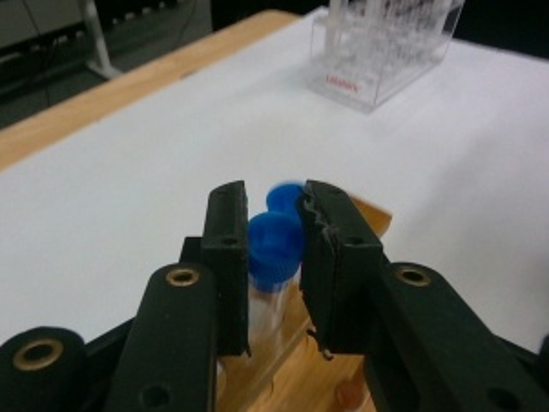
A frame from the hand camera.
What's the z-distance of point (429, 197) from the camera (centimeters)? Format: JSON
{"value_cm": 30.9}

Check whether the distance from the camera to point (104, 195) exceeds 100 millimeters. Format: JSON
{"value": true}

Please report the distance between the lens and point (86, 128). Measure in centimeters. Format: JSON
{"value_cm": 36.4}

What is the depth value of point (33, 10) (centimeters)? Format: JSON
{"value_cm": 141.5}

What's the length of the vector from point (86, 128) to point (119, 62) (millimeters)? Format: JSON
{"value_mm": 1697}

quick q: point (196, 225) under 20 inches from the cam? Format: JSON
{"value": true}

